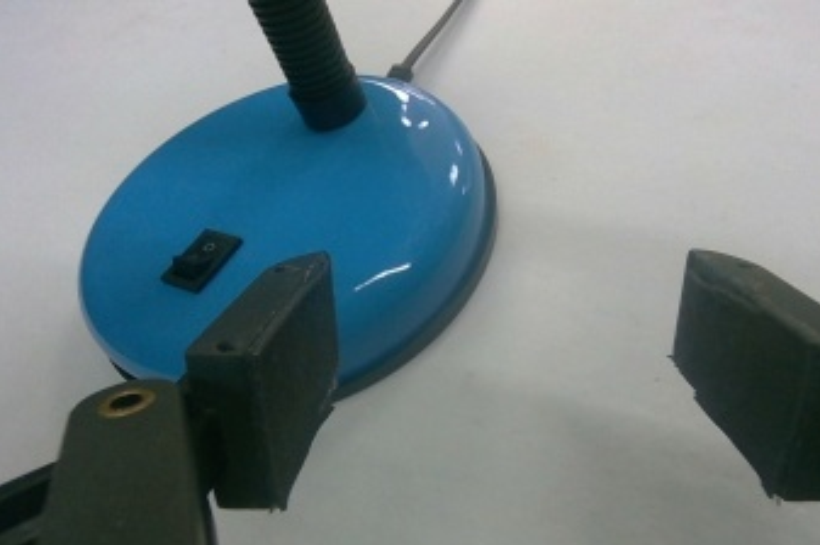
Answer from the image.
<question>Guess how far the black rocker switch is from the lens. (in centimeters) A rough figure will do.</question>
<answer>15</answer>
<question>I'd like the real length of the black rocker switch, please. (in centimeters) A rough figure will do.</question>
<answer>2</answer>
